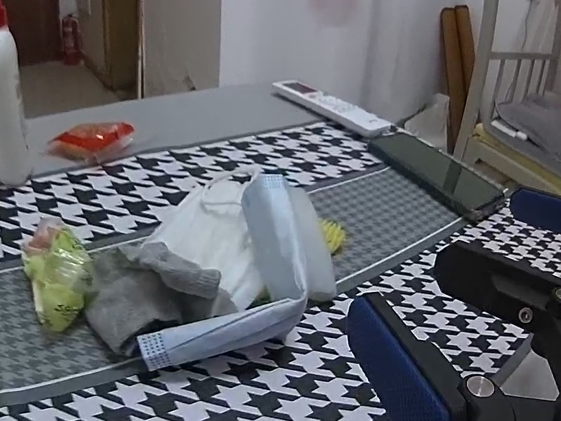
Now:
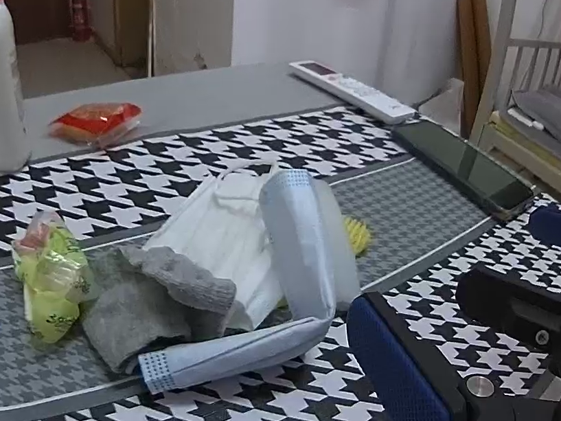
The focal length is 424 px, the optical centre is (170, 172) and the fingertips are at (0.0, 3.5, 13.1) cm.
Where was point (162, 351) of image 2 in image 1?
[158, 332]
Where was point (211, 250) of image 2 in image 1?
[199, 249]
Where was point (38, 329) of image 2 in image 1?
[47, 318]
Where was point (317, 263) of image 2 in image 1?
[292, 252]
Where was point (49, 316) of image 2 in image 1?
[58, 305]
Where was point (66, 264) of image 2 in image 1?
[72, 259]
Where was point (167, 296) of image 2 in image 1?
[162, 283]
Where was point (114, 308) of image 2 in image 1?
[114, 298]
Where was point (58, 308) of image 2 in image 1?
[65, 299]
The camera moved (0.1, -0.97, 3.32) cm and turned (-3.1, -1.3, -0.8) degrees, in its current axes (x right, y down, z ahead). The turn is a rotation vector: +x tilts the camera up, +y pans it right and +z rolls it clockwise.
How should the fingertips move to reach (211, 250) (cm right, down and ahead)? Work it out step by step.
In image 1: (199, 249)
Lens distortion: small
Without the rotation = (199, 249) rotated by (3.1, 1.3, 0.8) degrees = (207, 226)
Disparity in y = 226 - 250 = -24 px
Pixels from centre = 226 - 172 = 54 px
Depth = (focal length * move down - pixels from centre * move ahead) / disparity = (424 * (-0.97) - 54 * 3.32) / (-24) = (-411.28 - 179.28) / (-24) = -590.56 / (-24) = 24.6 cm
Right of the camera = (x - centre x) * depth / focal length = (211 - 170) * 24.6 / 424 = 2.4 cm
Down from the camera = (y - centre y) * depth / focal length = (250 - 172) * 24.6 / 424 = 4.5 cm
From the fingertips = (right, down, depth) - fingertips = (2.4, 4.5, 24.6) - (0.0, 3.5, 13.1) = (2.4, 1.0, 11.5) cm
Between the fingers? no
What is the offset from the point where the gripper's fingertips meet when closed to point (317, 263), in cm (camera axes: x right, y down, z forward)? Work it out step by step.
In image 1: (292, 252)
Lens distortion: small
Without the rotation = (292, 252) rotated by (3.1, 1.3, 0.8) degrees = (300, 231)
Disparity in y = 231 - 263 = -32 px
Pixels from centre = 231 - 172 = 59 px
Depth = (focal length * move down - pixels from centre * move ahead) / disparity = (424 * (-0.97) - 59 * 3.32) / (-32) = (-411.28 - 195.88) / (-32) = -607.16 / (-32) = 19.0 cm
Right of the camera: about 7.0 cm
Down from the camera: about 4.3 cm
From the fingertips = (right, down, depth) - fingertips = (7.0, 4.3, 19.0) - (0.0, 3.5, 13.1) = (7.0, 0.8, 5.9) cm
Between the fingers? no
